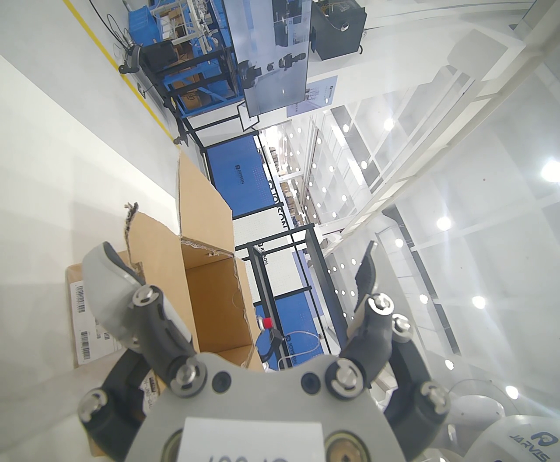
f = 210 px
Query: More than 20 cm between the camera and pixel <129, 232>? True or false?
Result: False.
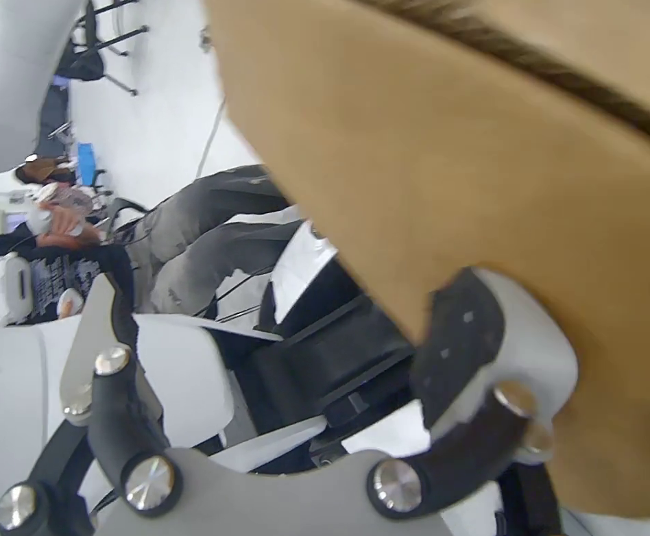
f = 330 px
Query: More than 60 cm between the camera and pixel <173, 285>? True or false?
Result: True.
